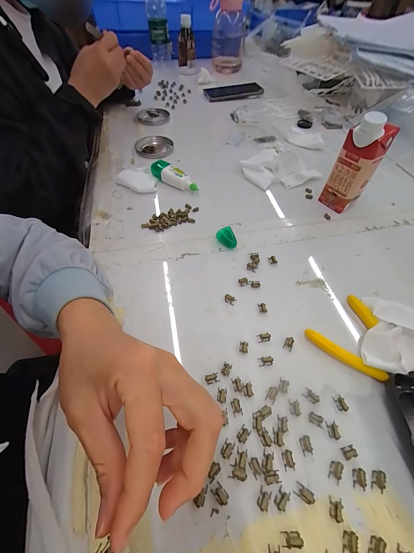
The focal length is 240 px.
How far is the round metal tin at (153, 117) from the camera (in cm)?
62.2
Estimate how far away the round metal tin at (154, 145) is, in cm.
51.6
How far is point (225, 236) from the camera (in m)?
0.337
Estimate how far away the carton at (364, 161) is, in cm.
36.3
